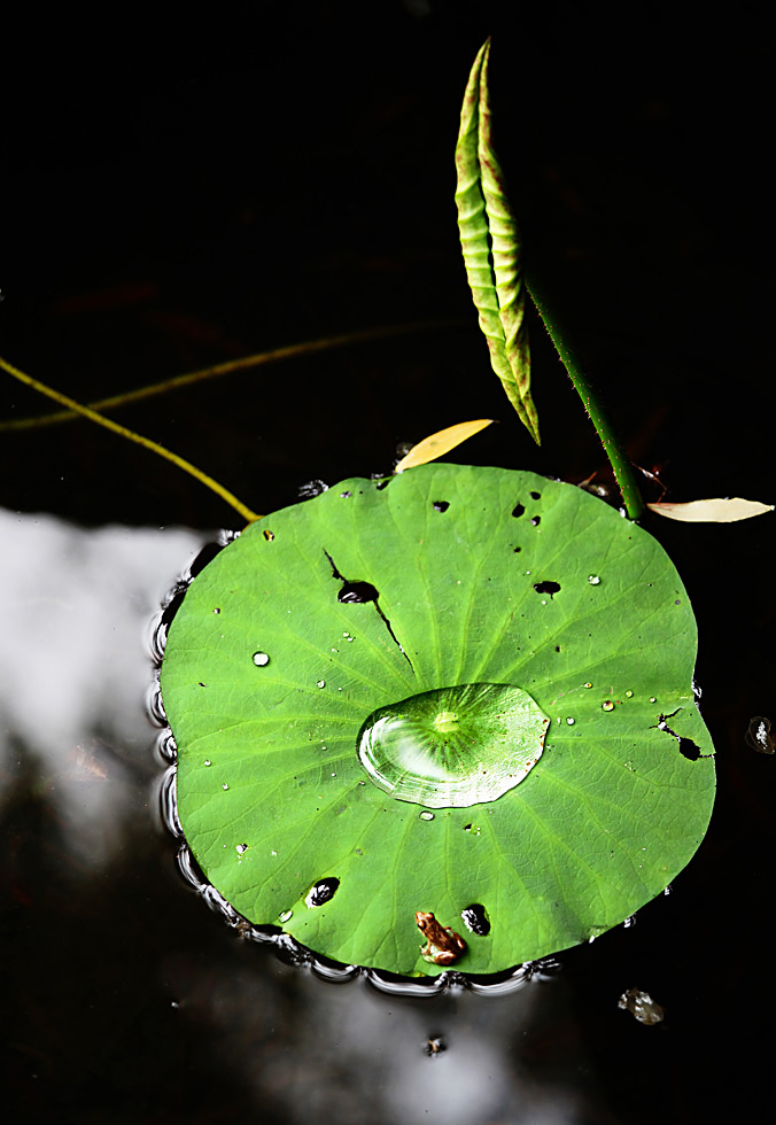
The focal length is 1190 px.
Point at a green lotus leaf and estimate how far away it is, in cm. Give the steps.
Position in the image: (432, 708)
Opposite edges: (165, 708), (703, 727)
Span in pixels = √((703 − 165)² + (727 − 708)²) = 538 px
True span ≈ 22.5 cm
Depth = focal length × true span ÷ span in pixels = 1190 × 22.5 ÷ 538 = 49.8 cm
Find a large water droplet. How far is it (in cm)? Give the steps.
Position in the image: (452, 745)
Opposite edges: (361, 761), (549, 724)
Span in pixels = √((549 − 361)² + (761 − 724)²) = 192 px
True span ≈ 8.0 cm
Depth = focal length × true span ÷ span in pixels = 1190 × 8.0 ÷ 192 = 49.6 cm
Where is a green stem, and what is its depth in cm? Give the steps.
Position in the image: (592, 408)
Opposite edges: (530, 279), (641, 513)
Span in pixels = √((641 − 530)² + (513 − 279)²) = 259 px
True span ≈ 11.2 cm
Depth = focal length × true span ÷ span in pixels = 1190 × 11.2 ÷ 259 = 51.5 cm
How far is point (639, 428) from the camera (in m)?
0.634
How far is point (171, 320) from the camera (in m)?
0.672
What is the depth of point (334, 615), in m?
0.513
